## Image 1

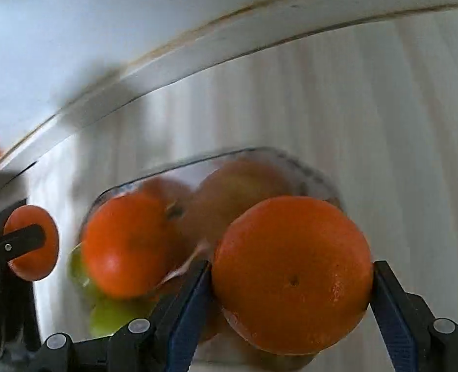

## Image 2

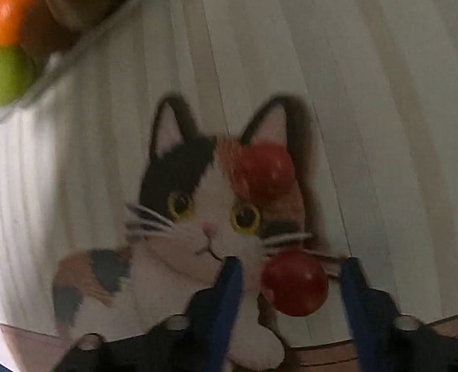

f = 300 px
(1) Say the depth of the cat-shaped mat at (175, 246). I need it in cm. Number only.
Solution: 16.9
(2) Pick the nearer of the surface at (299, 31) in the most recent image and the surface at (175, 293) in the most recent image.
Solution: surface at (299, 31) in the most recent image
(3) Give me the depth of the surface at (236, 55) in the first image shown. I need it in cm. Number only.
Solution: 28.0
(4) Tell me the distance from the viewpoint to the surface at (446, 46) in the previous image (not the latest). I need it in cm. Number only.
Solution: 18.9
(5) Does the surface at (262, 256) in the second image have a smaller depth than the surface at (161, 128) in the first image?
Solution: Yep.
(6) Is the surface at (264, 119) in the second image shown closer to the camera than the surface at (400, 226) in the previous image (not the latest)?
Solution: Yep.
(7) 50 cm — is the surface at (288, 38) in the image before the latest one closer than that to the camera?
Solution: Yep.
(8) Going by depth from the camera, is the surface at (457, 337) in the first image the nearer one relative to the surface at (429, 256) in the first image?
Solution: Yep.
